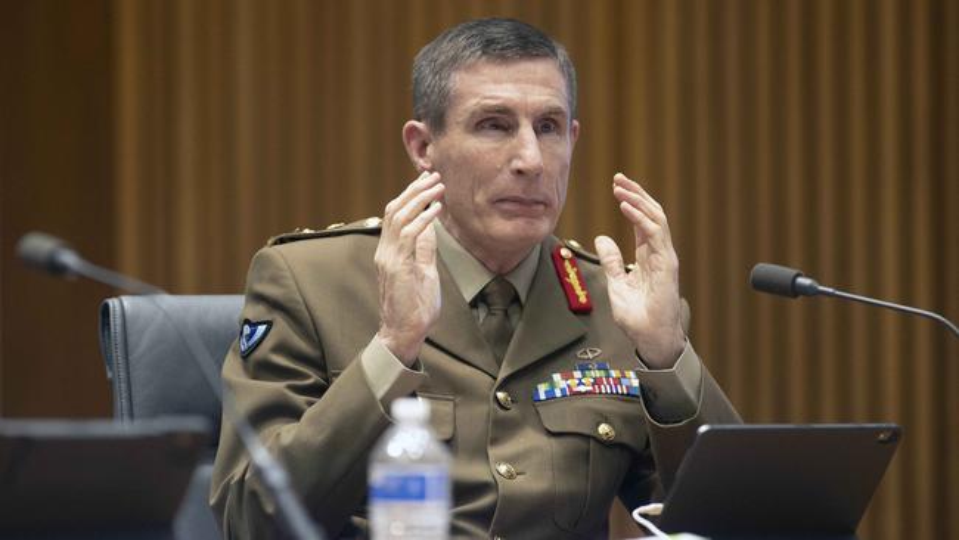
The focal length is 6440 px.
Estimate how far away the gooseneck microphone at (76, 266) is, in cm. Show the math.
Edge pixels: (21, 237), (164, 294)
Real size parallel to the image plane ≈ 16.8 cm
Size in the image = sqrt((164 - 21)^2 + (294 - 237)^2) = 154 px
Distance = focal length * real size / size in the image = 6440 * 16.8 / 154 = 702.5 cm
